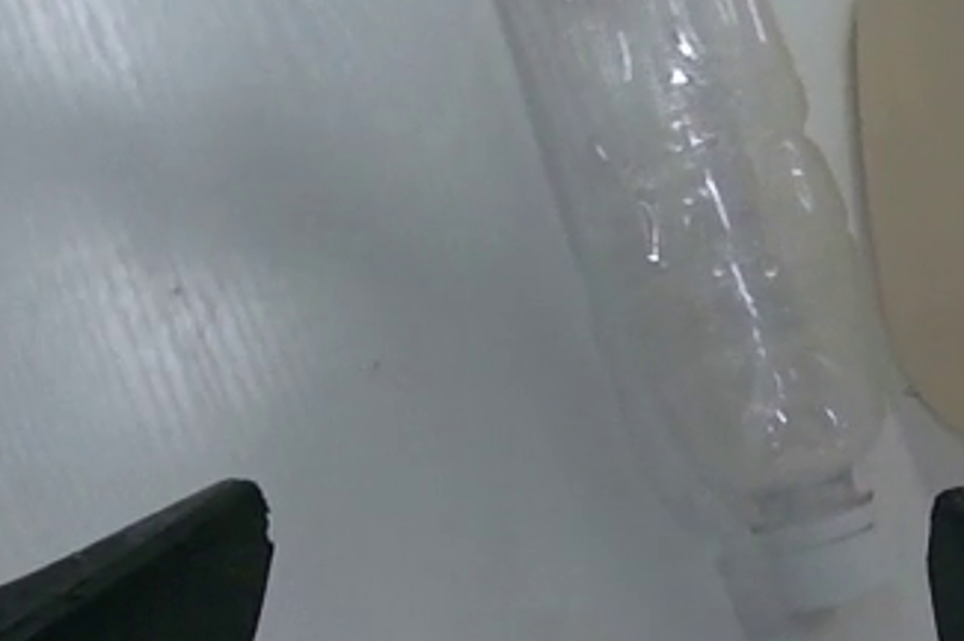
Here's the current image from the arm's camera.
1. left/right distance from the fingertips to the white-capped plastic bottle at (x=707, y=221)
right by 2.5 centimeters
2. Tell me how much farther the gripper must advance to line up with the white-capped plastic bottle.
17.1 centimeters
